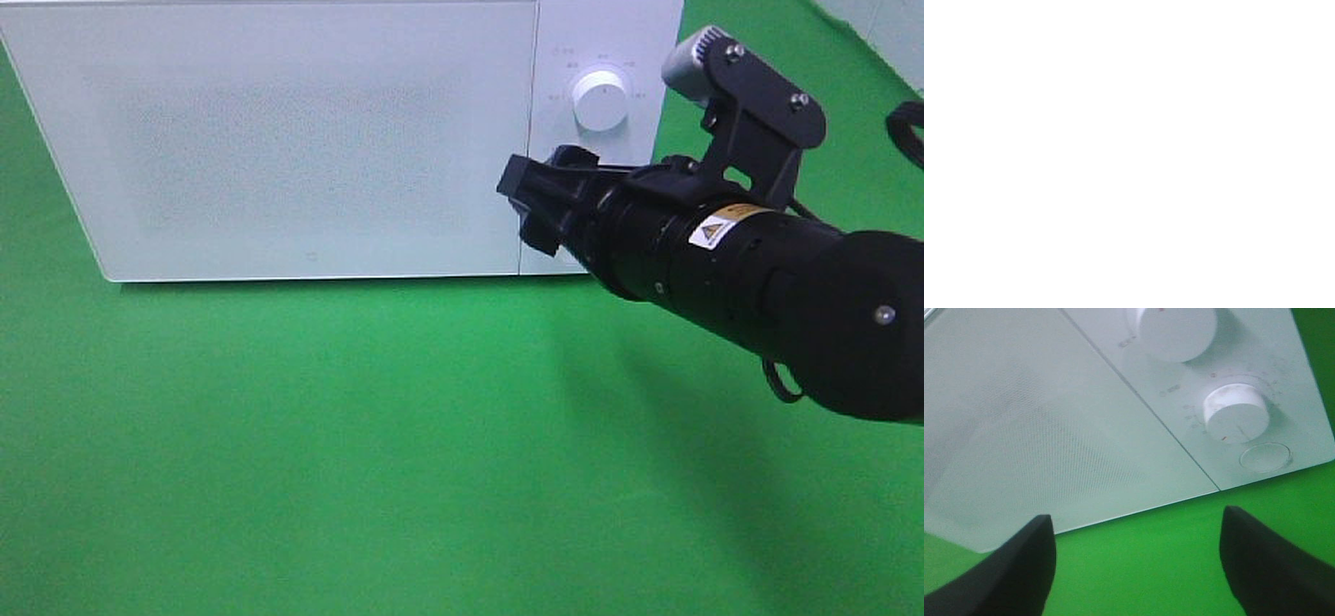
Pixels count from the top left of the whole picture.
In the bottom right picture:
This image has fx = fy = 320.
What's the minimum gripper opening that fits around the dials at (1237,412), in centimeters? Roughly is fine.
Roughly 4 cm
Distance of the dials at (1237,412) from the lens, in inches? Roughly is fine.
Roughly 7 in
